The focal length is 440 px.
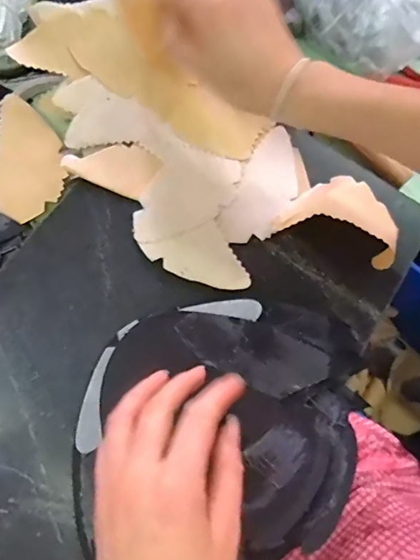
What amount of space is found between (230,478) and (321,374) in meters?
0.126

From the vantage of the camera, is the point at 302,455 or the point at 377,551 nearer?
the point at 302,455

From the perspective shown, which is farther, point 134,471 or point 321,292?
point 321,292

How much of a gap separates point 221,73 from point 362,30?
0.766 ft

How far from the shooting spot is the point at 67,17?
416 mm

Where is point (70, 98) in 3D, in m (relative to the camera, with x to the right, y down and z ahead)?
(-0.133, -0.174, 0.422)

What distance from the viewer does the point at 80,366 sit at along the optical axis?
0.364m

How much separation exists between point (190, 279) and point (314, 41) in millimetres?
312

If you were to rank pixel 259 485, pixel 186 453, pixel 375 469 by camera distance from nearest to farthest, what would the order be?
pixel 186 453 → pixel 259 485 → pixel 375 469

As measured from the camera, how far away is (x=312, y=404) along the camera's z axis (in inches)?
13.40

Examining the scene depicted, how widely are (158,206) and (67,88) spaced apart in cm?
14.9

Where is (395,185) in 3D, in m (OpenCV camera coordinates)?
(0.185, -0.094, 0.433)

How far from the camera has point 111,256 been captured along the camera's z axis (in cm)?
39.3

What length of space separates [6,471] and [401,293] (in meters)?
0.705

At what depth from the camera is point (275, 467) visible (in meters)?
0.316

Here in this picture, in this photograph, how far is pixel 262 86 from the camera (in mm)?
320

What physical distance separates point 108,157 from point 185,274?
13.7 centimetres

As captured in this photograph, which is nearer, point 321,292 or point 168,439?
point 168,439

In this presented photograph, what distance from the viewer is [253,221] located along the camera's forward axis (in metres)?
0.406

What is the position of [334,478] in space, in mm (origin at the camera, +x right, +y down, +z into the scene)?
(87, 138, 311)

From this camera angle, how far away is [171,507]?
223mm

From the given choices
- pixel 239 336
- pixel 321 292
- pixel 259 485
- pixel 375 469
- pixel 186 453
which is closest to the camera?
pixel 186 453

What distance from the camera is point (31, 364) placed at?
0.364 metres
